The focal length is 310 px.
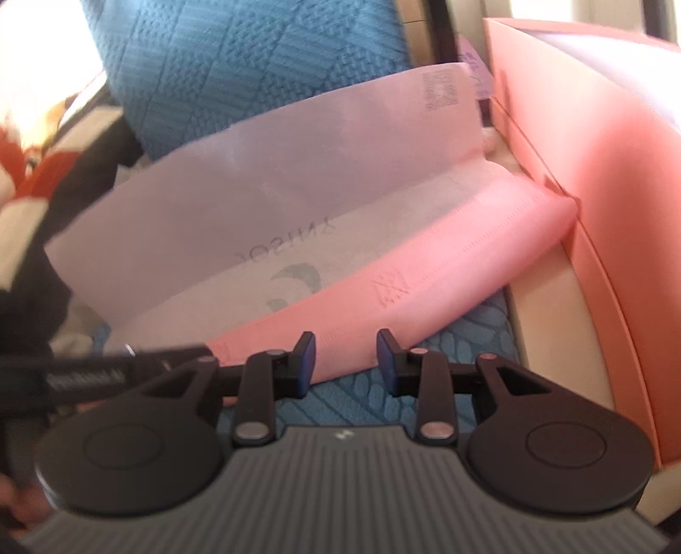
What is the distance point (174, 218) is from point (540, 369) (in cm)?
26.5

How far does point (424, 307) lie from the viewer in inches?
6.32

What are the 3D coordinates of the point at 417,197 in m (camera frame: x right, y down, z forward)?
(0.056, -0.049, 0.238)

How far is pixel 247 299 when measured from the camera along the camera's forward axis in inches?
8.87

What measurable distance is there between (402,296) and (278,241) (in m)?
0.12

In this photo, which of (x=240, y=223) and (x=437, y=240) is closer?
(x=437, y=240)

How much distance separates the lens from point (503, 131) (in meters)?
0.26

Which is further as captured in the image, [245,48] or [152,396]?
[245,48]

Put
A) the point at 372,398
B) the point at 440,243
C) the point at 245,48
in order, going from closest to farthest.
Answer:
the point at 372,398
the point at 440,243
the point at 245,48

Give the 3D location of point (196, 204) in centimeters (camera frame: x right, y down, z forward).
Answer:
(-11.4, -4.4, 22.1)

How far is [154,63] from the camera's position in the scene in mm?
275

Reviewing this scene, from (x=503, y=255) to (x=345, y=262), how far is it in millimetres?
105

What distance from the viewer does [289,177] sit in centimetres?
23.2

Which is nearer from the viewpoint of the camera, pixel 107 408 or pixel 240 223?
pixel 107 408

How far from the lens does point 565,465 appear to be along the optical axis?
0.122 feet

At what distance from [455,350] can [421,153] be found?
158 millimetres

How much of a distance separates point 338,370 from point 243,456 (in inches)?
4.68

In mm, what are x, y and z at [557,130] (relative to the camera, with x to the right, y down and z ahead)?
(128, -79, 148)

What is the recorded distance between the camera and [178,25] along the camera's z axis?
248 mm

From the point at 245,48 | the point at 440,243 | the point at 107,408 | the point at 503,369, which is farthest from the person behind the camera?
the point at 245,48

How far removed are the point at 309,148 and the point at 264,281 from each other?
104 mm

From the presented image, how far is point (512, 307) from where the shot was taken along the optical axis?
166 mm

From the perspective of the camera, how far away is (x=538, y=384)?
6.7 cm
